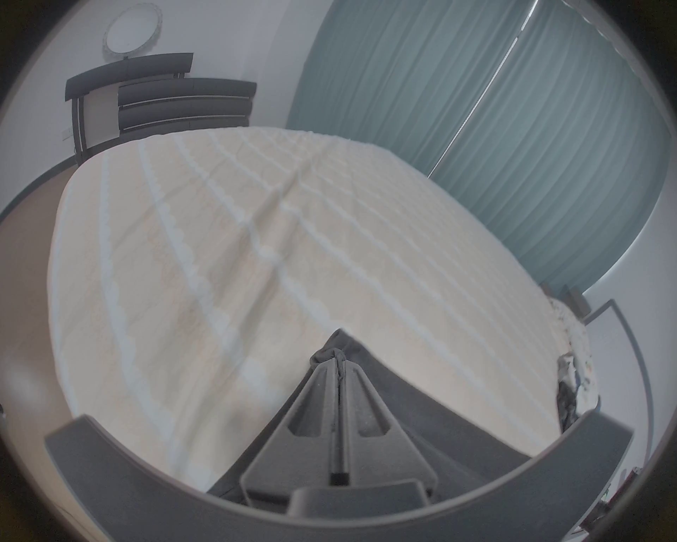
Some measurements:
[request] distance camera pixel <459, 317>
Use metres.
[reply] Pixel <459, 317> sits about 0.246 m away.
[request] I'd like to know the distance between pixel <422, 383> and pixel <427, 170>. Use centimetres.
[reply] approx 153.9 cm
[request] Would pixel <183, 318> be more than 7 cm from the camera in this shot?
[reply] yes
